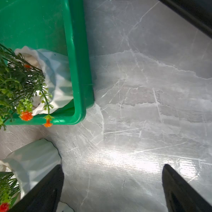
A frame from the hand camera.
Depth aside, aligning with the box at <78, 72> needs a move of 4.4 centimeters to the left and 5.2 centimeters up.
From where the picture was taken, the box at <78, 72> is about 15.2 centimeters away.
